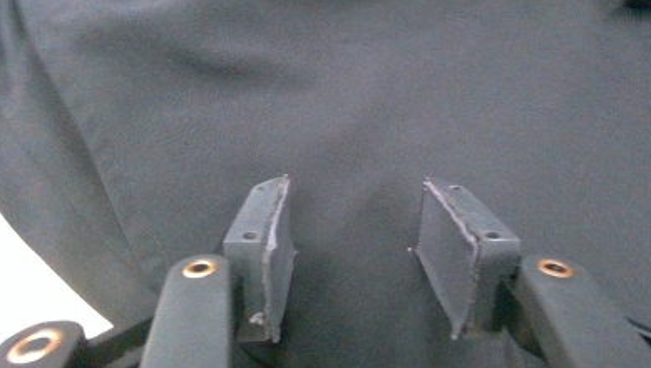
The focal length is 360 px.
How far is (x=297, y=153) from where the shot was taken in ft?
0.387

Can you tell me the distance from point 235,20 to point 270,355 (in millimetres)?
125

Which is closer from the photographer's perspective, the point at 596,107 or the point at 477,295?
the point at 477,295

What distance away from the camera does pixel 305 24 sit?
0.153 metres

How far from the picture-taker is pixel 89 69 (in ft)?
0.420

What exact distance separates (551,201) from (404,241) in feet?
0.191

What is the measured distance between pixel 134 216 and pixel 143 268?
1.5 cm

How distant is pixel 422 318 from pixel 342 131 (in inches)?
2.49

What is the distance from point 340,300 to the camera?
9.7 cm

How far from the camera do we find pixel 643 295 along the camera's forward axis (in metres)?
0.107

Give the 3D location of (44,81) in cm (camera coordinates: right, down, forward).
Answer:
(-10.0, -3.7, 12.7)

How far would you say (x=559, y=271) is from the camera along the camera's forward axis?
6.5 cm

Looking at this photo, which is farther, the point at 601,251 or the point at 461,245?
the point at 601,251

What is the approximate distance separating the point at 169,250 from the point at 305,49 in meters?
0.094

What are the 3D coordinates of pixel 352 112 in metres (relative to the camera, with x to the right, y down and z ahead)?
(0.009, -0.025, 0.129)

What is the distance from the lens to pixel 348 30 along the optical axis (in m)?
0.155

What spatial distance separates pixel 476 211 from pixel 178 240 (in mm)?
77

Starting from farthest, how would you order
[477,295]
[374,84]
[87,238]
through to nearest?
[374,84], [87,238], [477,295]

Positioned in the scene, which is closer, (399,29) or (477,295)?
(477,295)

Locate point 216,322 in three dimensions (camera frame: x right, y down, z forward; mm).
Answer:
(-17, 21, 55)

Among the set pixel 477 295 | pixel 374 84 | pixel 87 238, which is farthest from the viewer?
pixel 374 84

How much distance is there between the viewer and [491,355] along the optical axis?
0.095 metres

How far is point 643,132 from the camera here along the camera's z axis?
149mm
